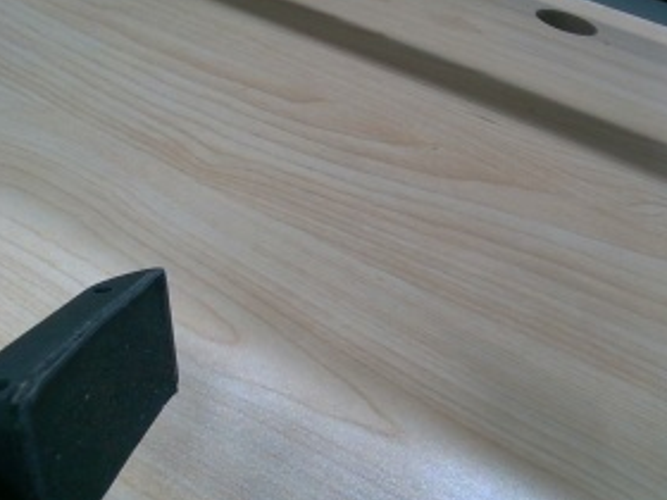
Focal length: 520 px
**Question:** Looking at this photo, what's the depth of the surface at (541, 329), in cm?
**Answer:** 16

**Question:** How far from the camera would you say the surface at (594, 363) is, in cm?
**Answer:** 15

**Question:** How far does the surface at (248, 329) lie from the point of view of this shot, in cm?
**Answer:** 14

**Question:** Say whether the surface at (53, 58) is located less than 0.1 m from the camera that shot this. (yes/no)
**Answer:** No

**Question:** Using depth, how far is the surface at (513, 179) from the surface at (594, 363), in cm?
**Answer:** 9

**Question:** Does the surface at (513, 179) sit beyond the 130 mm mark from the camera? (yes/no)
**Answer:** Yes

